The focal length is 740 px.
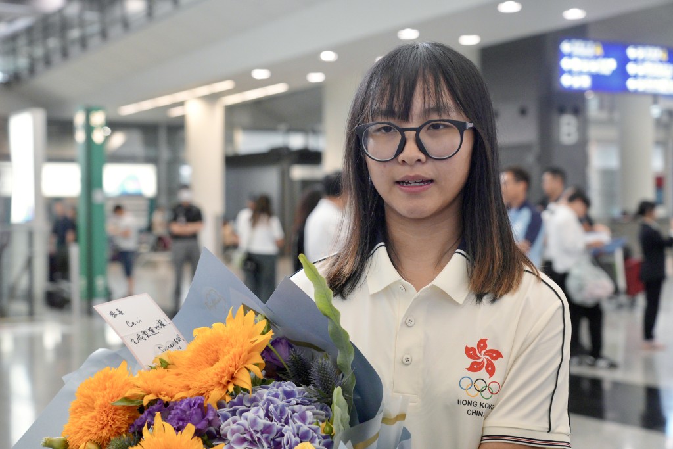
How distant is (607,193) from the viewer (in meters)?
22.9

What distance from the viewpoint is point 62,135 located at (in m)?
21.8

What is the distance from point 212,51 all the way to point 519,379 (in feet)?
40.4

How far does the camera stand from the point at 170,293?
12.5m

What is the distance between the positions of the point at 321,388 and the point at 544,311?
0.42 meters

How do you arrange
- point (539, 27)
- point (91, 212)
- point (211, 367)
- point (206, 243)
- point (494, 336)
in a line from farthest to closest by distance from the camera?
point (206, 243)
point (91, 212)
point (539, 27)
point (494, 336)
point (211, 367)

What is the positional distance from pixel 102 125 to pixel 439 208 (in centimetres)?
1108

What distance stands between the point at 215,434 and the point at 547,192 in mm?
6865

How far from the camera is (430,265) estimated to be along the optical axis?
1.31 meters

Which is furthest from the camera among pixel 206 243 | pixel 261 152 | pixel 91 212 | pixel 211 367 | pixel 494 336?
pixel 261 152

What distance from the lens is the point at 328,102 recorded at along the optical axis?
568 inches

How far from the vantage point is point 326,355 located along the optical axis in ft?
3.26

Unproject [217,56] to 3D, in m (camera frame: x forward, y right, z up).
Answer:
(12.66, -2.05, 2.90)

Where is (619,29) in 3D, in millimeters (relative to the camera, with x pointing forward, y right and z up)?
(11594, 4460, 3077)

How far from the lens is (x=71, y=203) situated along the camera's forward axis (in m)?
16.5

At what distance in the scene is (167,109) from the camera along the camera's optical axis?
61.7ft

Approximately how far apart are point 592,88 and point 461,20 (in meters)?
1.85

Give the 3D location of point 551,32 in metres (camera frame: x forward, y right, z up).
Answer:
(10.75, 3.15, 2.80)

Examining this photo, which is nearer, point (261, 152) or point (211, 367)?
point (211, 367)

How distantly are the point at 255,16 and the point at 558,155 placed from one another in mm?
4952

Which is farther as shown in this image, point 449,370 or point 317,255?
point 317,255

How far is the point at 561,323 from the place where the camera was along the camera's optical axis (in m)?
1.17
